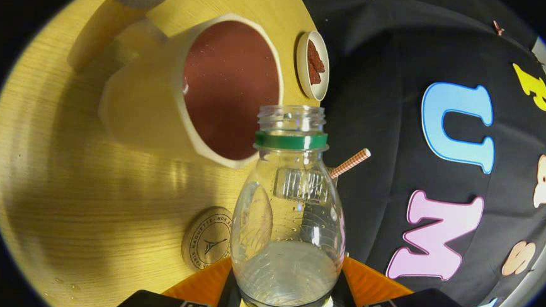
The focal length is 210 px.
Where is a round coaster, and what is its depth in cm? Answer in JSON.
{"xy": [205, 243], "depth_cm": 22.1}
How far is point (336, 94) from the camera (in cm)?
61.3
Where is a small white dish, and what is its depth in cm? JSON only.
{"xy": [312, 35], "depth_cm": 39.8}
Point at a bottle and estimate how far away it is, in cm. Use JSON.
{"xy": [286, 239], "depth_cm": 8.7}
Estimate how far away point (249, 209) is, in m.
0.091
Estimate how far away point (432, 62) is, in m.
0.477
